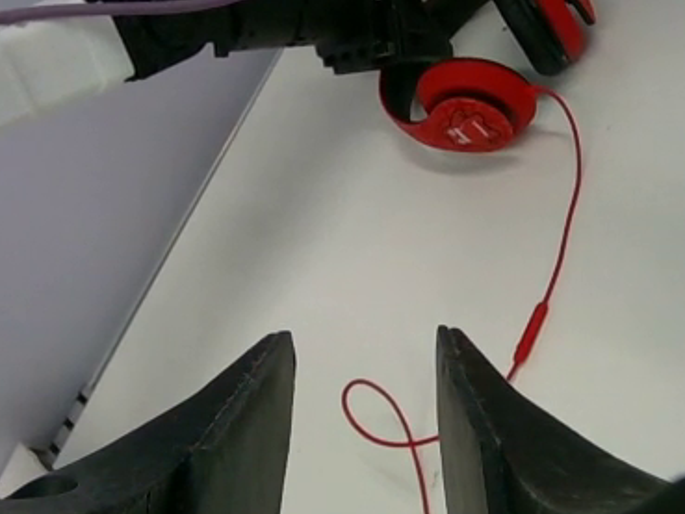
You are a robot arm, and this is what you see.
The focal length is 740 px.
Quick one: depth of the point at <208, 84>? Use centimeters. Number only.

83.6

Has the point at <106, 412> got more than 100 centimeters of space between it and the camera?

no

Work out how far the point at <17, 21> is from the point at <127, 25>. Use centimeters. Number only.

5.9

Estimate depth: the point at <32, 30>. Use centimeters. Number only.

42.0

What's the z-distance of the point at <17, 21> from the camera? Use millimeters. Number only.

422

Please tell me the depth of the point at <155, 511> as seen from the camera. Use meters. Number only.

0.064

